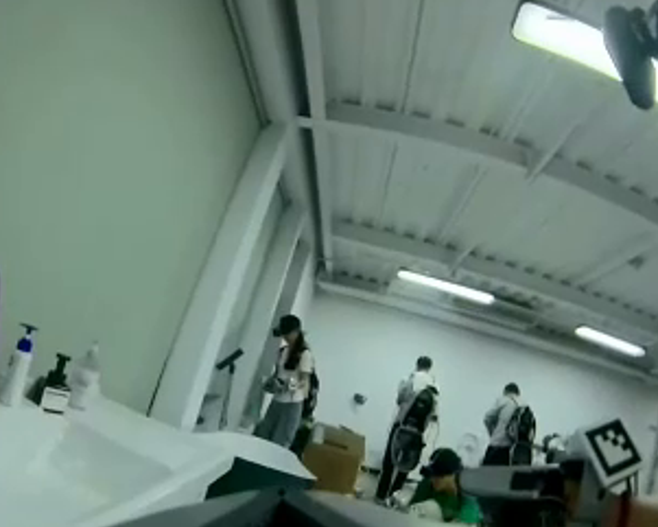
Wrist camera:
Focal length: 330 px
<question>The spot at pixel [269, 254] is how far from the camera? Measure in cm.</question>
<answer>Around 289.3 cm.</answer>
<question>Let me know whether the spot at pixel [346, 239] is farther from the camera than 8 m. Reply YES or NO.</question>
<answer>NO.</answer>
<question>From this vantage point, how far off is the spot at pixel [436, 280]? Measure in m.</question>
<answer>Around 3.773 m.</answer>
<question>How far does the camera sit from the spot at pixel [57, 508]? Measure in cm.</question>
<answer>Around 36.5 cm.</answer>
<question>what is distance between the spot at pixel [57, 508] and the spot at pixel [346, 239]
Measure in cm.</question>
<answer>Around 347.8 cm.</answer>
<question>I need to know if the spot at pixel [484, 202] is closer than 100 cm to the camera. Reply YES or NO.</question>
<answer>NO.</answer>
